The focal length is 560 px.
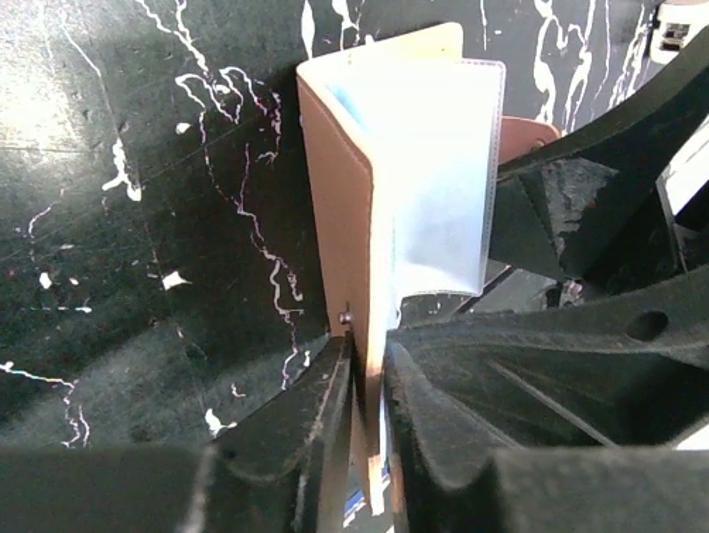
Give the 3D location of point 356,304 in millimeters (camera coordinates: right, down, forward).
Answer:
(1, 9, 134)

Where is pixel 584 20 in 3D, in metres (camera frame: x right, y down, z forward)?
(0.120, -0.128, 0.285)

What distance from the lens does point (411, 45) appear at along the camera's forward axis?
7.67 inches

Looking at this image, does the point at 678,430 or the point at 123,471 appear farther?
the point at 678,430

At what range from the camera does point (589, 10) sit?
287 millimetres

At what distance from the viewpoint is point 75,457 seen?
0.112 ft

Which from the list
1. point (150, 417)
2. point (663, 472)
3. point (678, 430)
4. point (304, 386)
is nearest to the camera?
point (663, 472)

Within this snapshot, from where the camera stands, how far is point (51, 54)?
0.390 ft

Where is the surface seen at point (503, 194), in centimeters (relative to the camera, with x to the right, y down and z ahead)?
(5.4, -2.6, 20.0)

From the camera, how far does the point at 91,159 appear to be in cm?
13.2

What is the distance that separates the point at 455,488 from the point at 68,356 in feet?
0.430

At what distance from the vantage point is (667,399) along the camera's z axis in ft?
0.461

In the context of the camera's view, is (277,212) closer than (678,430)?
No

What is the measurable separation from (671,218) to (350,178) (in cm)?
12.3

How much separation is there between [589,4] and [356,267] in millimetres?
241

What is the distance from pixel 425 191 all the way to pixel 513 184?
0.034 metres

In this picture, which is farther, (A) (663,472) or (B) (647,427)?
(B) (647,427)

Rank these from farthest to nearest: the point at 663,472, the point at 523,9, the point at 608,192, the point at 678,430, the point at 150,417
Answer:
the point at 523,9 > the point at 608,192 > the point at 150,417 > the point at 678,430 > the point at 663,472

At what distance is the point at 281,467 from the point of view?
0.221 feet

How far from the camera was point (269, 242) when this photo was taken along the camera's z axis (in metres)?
0.181

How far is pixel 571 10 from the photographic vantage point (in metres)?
0.272

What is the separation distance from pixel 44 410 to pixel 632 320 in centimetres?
14.9

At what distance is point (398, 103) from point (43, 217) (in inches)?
4.00
